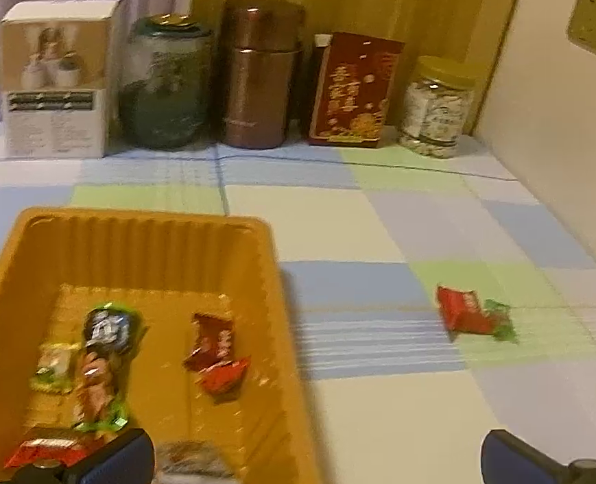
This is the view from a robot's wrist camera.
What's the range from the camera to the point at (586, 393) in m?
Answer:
roughly 0.401 m
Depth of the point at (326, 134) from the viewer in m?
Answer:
roughly 0.706 m
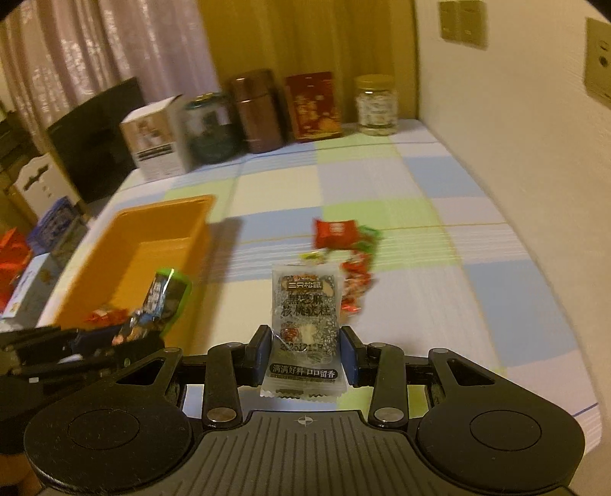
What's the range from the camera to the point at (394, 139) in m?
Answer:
roughly 0.587 m
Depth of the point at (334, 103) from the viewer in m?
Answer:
roughly 0.562 m
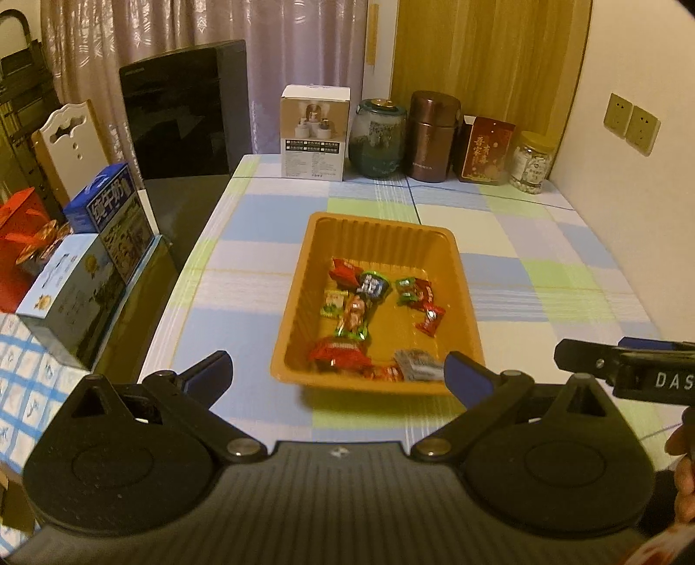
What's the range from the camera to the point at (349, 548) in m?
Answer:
roughly 0.035 m
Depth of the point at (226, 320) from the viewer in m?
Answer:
roughly 0.399 m
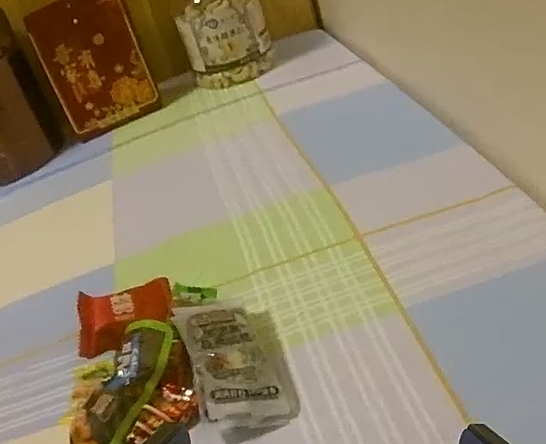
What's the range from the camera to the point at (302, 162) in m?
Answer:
roughly 0.481 m
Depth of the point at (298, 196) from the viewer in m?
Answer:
roughly 0.443 m
